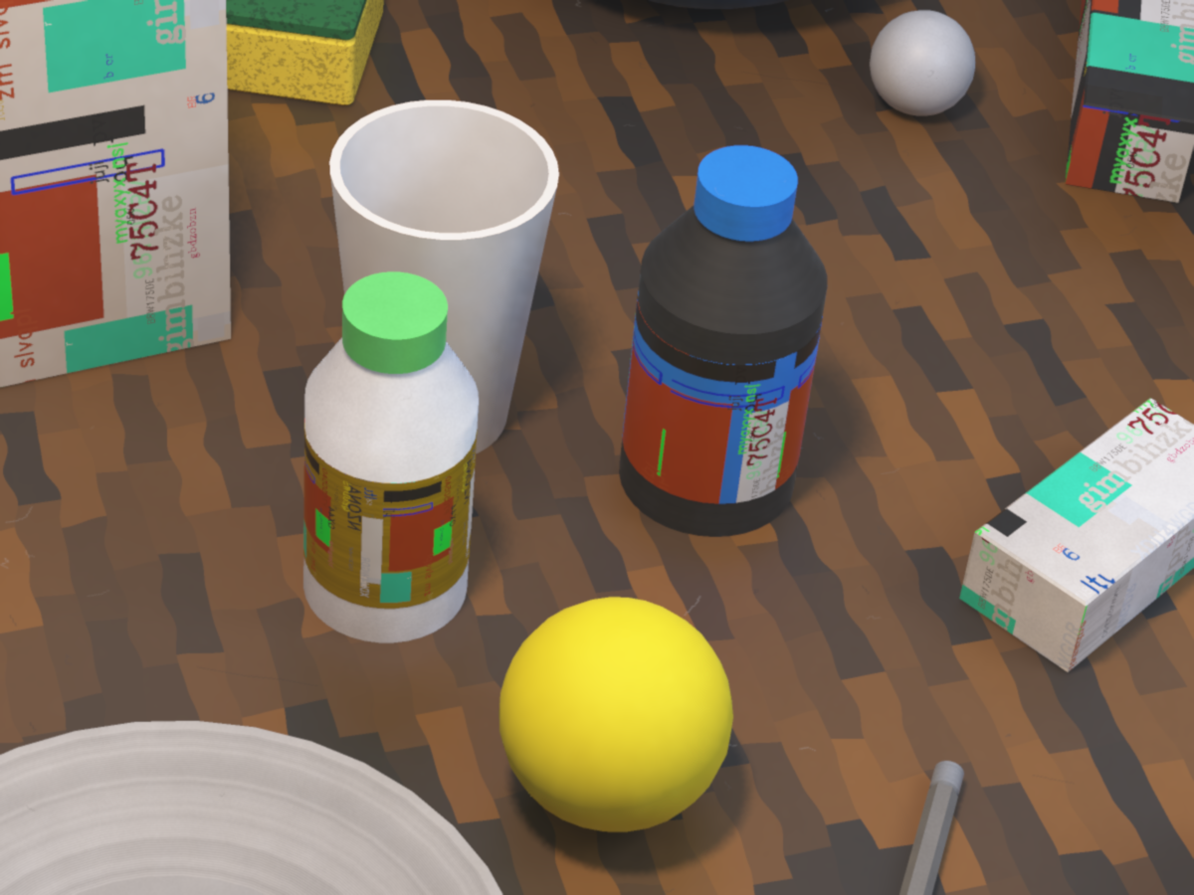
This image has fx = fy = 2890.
Looking at the box seen at (x=1091, y=539) and the ball seen at (x=922, y=63), the camera sits closer to the box.
As far as I can tell, the cup seen at (x=452, y=193) is 94 cm from the camera.
Looking through the camera, the bottle seen at (x=389, y=466) is about 83 cm away.
Out of point (x=956, y=121) and point (x=77, y=652), closest to the camera is point (x=77, y=652).
The cup seen at (x=452, y=193) and the ball seen at (x=922, y=63) sit about 23 cm from each other.
